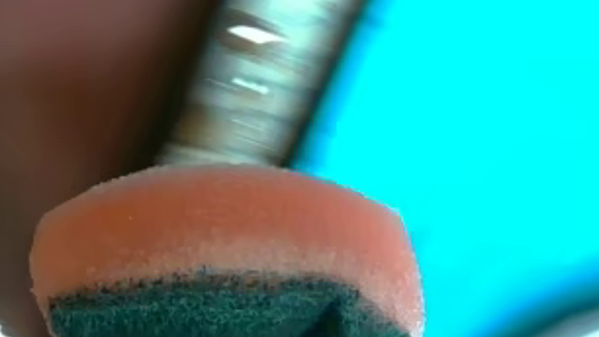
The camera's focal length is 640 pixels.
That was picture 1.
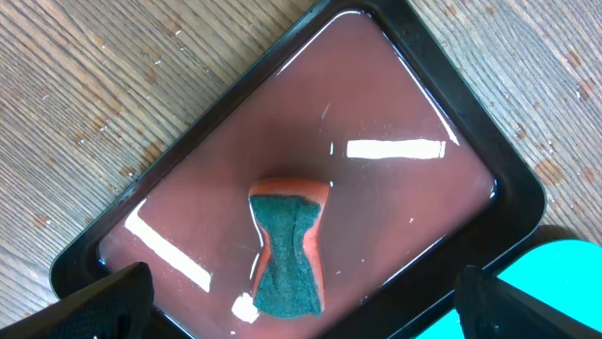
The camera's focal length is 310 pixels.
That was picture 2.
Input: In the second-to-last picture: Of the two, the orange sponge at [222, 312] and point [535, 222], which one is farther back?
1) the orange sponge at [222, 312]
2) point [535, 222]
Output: 2) point [535, 222]
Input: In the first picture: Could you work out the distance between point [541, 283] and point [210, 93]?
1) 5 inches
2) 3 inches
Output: 1) 5 inches
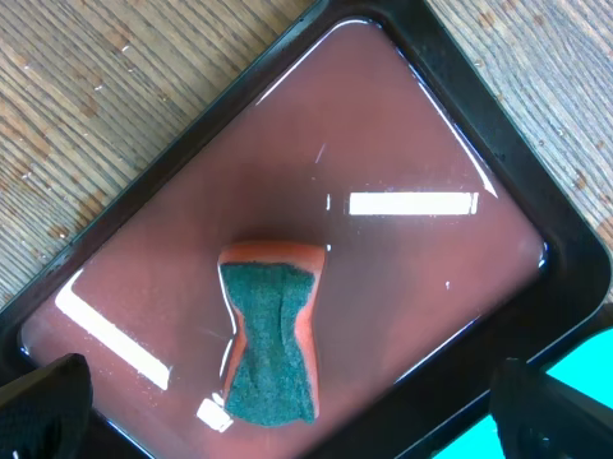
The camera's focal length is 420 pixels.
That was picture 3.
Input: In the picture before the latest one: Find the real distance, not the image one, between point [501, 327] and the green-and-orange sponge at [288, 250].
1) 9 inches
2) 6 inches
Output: 2) 6 inches
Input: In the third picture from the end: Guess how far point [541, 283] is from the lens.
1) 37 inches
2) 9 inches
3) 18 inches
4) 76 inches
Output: 2) 9 inches
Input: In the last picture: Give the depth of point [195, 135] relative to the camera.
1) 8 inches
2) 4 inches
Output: 1) 8 inches
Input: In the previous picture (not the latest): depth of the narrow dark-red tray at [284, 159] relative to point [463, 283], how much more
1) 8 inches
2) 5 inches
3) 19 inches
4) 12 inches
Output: 2) 5 inches
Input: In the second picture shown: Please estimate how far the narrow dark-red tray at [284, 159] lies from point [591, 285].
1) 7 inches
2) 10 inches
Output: 2) 10 inches
